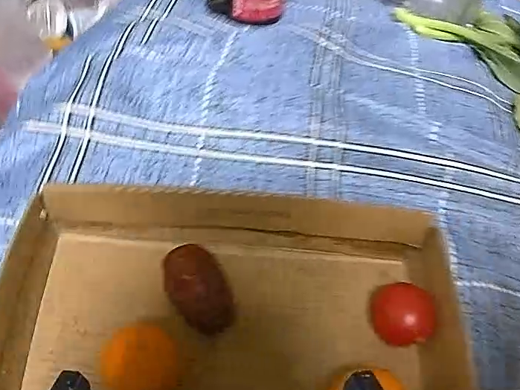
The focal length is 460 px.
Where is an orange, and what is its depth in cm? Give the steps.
Location: (139, 362)
Edges: (102, 381), (178, 343)
Span in the image = √((178 − 102)² + (381 − 343)²) = 85 px
Real span ≈ 3.6 cm
Depth = focal length × real span / span in the image = 460 × 3.6 / 85 = 19.5 cm
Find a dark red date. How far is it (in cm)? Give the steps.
Location: (196, 286)
Edges: (173, 248), (224, 332)
Span in the image = √((224 − 173)² + (332 − 248)²) = 98 px
Real span ≈ 4.5 cm
Depth = focal length × real span / span in the image = 460 × 4.5 / 98 = 21.1 cm
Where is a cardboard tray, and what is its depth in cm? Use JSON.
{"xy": [63, 277], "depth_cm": 22.7}
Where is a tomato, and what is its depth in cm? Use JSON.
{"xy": [402, 314], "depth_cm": 20.0}
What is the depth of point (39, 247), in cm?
21.9
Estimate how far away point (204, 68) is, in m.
0.288
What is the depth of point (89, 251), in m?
0.235
